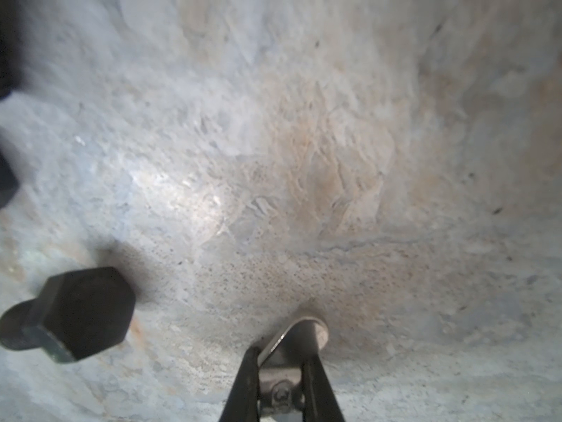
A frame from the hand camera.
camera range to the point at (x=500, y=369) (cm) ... 9.4
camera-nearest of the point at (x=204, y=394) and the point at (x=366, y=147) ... point at (x=366, y=147)
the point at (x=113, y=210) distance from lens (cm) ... 7.8
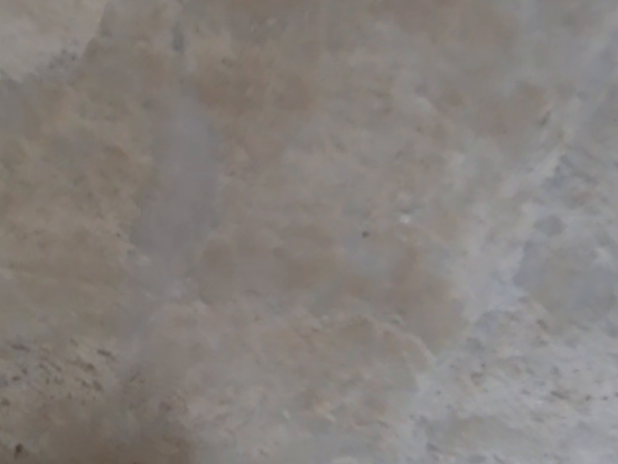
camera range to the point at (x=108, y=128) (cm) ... 7.8
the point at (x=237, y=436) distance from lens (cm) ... 9.4
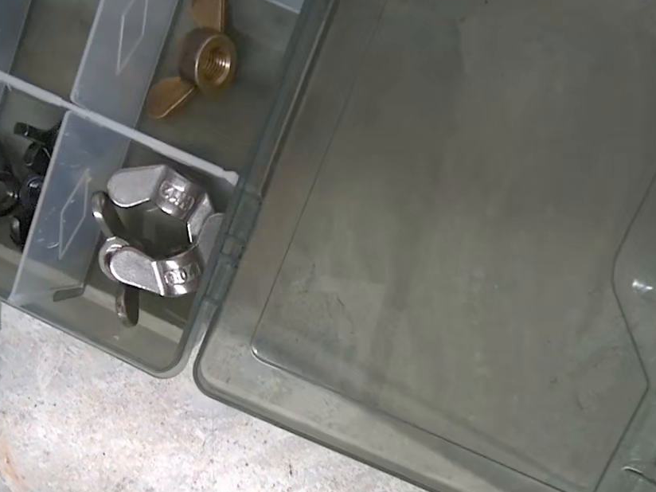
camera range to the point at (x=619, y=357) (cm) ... 24.7
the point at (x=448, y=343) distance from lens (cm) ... 24.6
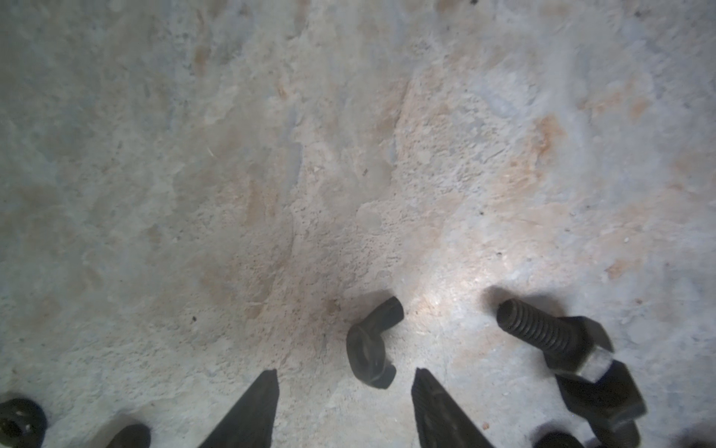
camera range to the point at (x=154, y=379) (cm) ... 11.6
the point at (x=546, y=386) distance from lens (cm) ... 11.4
